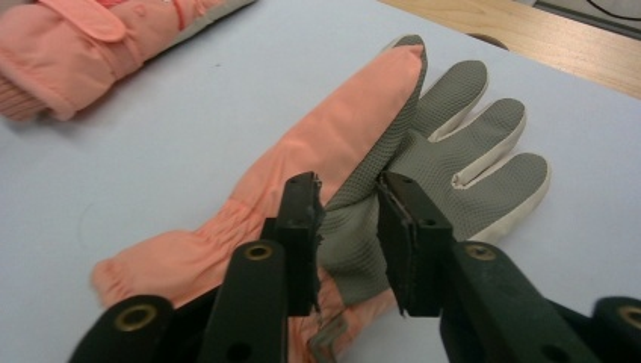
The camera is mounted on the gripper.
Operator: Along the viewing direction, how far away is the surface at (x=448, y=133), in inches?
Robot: About 8 in
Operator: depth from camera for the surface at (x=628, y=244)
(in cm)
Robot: About 17 cm
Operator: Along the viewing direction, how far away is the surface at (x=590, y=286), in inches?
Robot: About 6 in
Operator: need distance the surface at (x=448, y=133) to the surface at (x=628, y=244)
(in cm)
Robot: About 11 cm
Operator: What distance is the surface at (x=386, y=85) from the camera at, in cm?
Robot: About 15 cm
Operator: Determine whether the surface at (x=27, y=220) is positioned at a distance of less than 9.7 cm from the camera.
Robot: Nope
